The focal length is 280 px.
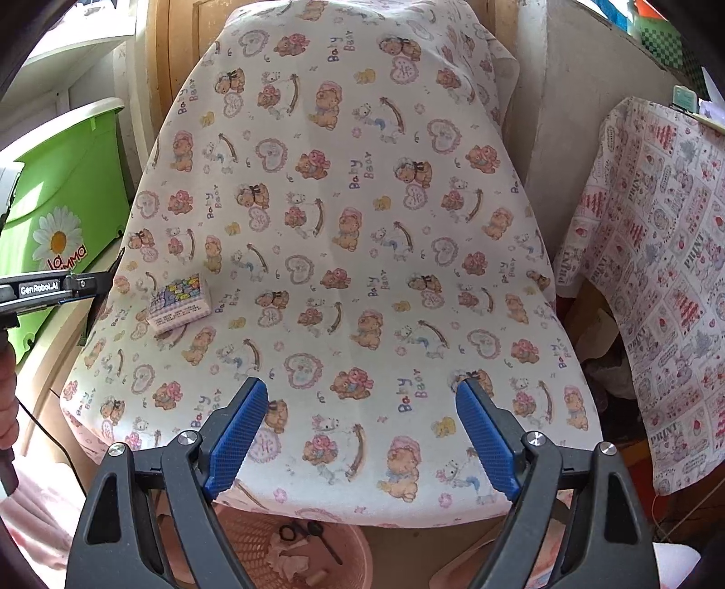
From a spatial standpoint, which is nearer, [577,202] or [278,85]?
[278,85]

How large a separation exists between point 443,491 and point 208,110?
0.400 meters

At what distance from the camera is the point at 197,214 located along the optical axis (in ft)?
0.902

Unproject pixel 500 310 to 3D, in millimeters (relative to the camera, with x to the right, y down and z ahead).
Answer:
(151, 6, 280)

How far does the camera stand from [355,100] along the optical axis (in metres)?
0.205

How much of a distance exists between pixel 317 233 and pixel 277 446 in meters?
0.213

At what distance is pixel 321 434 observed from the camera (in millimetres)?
185

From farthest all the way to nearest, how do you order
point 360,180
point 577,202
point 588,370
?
point 588,370 > point 577,202 > point 360,180

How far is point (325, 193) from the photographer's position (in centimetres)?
26.4

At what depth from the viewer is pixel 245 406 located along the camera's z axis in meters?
0.090

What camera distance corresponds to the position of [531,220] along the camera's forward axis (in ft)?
0.853

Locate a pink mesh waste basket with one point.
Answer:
[290,547]

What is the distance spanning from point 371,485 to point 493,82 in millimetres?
516

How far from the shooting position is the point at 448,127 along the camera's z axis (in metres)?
0.217

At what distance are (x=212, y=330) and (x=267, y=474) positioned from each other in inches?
6.27

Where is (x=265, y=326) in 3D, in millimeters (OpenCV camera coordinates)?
(-95, 21, 261)

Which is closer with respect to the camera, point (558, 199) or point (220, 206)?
point (220, 206)

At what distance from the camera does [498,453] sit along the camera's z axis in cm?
7.0
